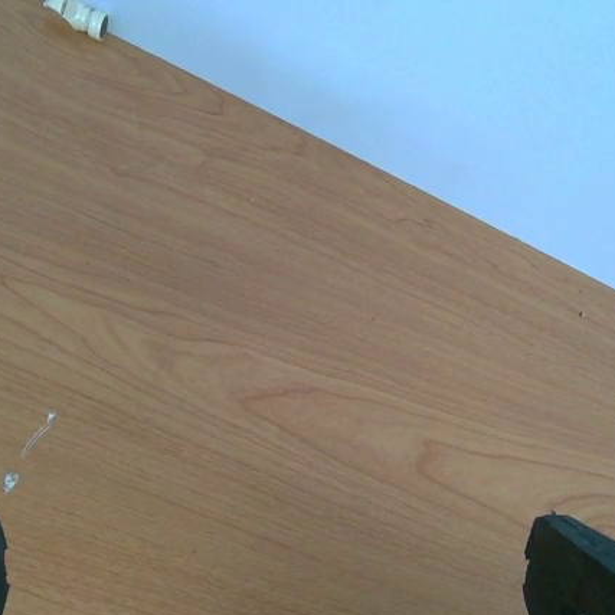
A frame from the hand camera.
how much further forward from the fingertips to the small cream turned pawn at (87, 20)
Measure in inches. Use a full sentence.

To be level with the small cream turned pawn at (87, 20), the gripper must still advance 13.8 in.

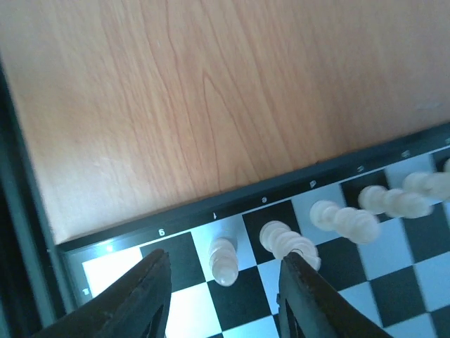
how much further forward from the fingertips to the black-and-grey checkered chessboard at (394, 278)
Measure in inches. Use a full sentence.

To be level with the black-and-grey checkered chessboard at (394, 278), the gripper must still advance 2.1 in.

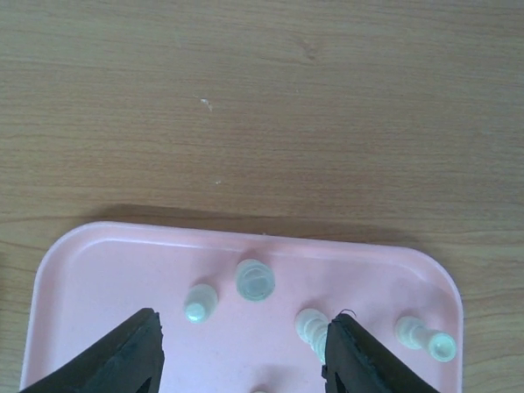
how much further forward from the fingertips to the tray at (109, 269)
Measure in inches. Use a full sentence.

To be level with the tray at (109, 269), the gripper must still advance 3.2 in.

